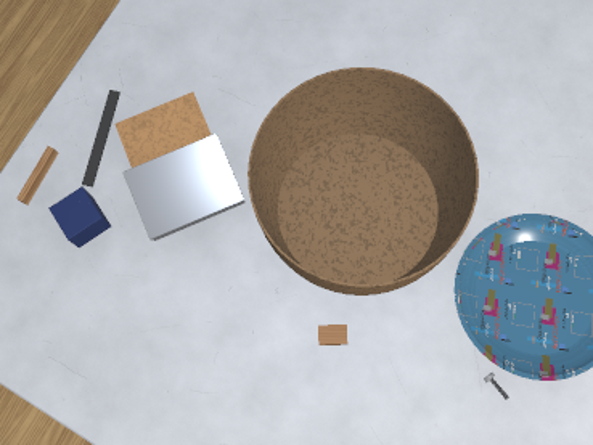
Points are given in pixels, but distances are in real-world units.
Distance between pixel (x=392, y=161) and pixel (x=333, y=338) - 21.0cm
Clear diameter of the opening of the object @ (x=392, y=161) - 21.5cm
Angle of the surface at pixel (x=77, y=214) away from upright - 90 deg
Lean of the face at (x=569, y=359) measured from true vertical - 59 deg
